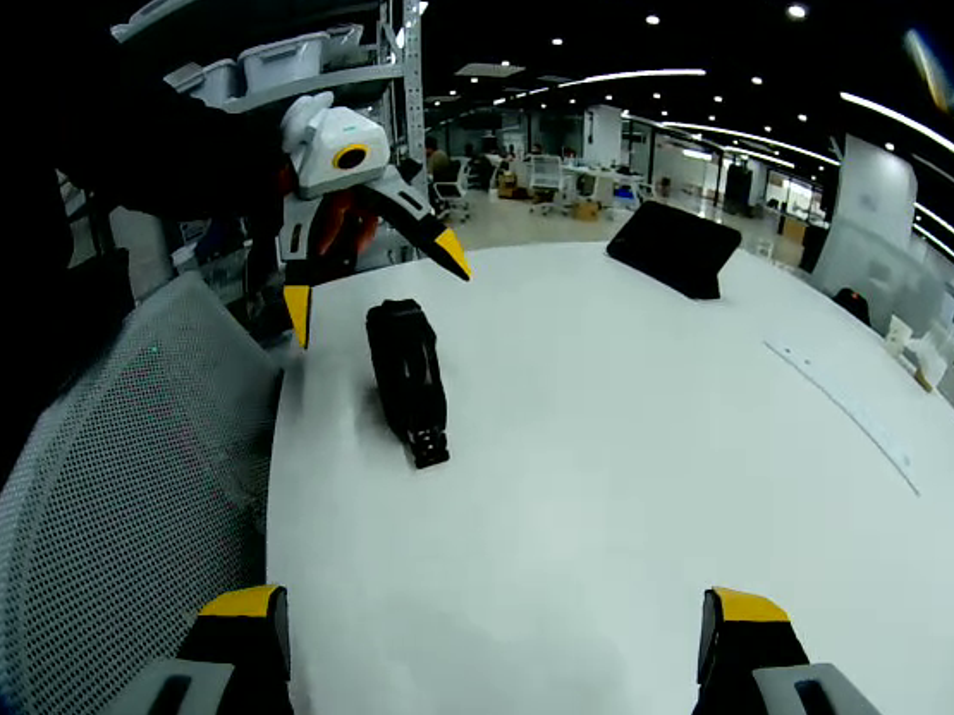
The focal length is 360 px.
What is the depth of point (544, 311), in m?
0.400
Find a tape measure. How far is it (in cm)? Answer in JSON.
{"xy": [408, 377], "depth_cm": 24.8}
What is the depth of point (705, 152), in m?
4.146
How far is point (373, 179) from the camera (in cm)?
24.0
